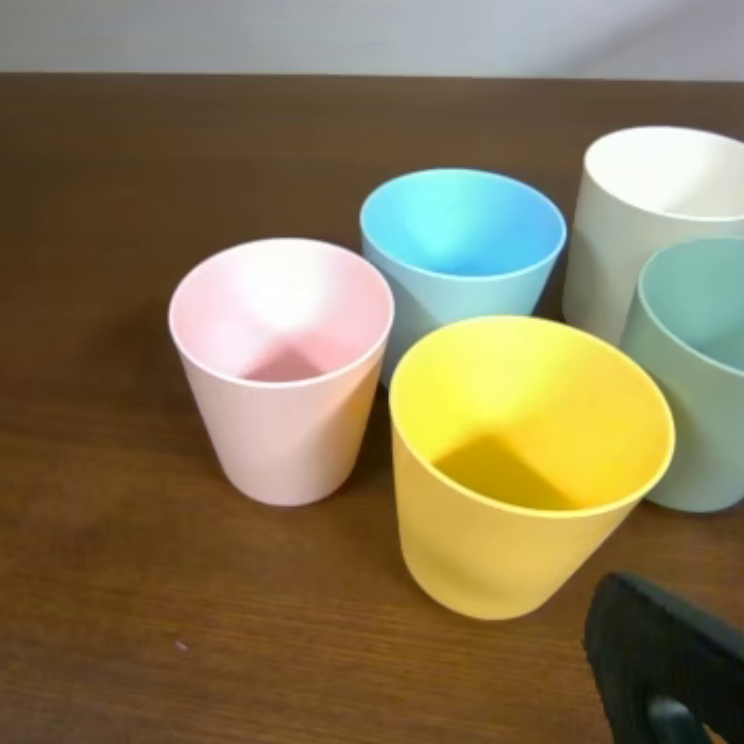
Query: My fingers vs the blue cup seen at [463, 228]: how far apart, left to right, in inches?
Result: 3.2 inches right
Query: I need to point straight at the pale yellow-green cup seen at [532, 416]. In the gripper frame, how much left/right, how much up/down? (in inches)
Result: 3.5 inches right and 1.7 inches down
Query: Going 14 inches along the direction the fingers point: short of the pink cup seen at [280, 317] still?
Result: no
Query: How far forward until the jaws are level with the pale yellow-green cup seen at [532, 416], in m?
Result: ~0.131 metres
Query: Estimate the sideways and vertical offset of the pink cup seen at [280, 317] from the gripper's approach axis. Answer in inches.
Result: 0.1 inches right and 1.0 inches down
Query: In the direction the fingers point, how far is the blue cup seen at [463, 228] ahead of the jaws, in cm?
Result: ~22.1 centimetres
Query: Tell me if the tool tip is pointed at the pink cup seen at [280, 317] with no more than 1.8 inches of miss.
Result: yes
